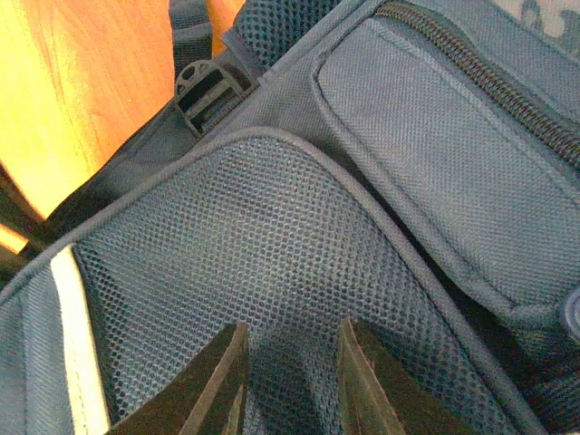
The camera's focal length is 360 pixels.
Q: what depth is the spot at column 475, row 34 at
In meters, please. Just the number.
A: 0.107
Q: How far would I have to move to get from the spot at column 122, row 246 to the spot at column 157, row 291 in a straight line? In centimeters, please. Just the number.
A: 2.4
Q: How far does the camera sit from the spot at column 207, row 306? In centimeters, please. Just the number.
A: 10.5
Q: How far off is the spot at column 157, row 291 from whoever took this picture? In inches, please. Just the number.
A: 4.5
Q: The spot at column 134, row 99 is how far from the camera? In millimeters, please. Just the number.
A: 239
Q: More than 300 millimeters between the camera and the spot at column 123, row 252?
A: no
